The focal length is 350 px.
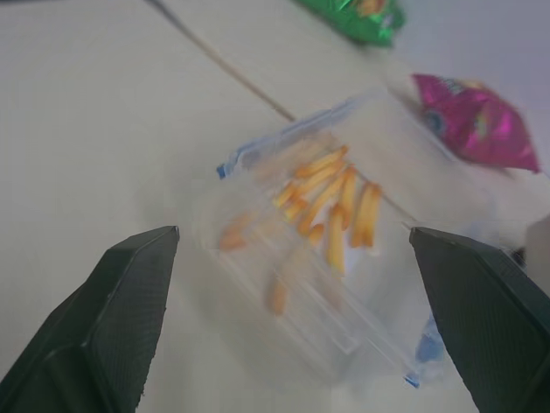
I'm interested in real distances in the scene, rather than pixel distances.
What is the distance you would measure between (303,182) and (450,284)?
18.1 cm

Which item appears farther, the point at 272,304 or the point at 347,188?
the point at 347,188

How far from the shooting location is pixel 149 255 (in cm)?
7.7

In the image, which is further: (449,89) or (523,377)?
(449,89)

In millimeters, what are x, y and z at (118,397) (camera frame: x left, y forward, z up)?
(28, 61, -35)

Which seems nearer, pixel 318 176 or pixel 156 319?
pixel 156 319

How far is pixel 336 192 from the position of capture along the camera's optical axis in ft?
0.87

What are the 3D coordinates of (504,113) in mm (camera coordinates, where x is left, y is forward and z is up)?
(-279, 416, 114)

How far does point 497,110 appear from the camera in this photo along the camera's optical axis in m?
0.41

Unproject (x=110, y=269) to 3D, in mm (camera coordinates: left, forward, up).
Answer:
(33, 68, -13)

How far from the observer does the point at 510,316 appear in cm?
6.2

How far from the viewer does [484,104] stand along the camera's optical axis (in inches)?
16.16

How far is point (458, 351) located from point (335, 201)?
0.614 ft

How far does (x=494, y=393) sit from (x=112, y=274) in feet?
0.25

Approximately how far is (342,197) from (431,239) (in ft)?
0.58

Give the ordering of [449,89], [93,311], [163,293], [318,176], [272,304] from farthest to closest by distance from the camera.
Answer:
1. [449,89]
2. [318,176]
3. [272,304]
4. [163,293]
5. [93,311]

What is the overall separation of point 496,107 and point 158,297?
18.38 inches

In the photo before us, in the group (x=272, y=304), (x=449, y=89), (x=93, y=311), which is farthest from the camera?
(x=449, y=89)

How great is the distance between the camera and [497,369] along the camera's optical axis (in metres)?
0.06

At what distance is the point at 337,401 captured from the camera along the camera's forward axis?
0.567ft

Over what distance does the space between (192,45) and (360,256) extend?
0.821 ft

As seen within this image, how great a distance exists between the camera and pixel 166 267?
0.291 ft

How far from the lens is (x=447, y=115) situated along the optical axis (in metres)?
0.42
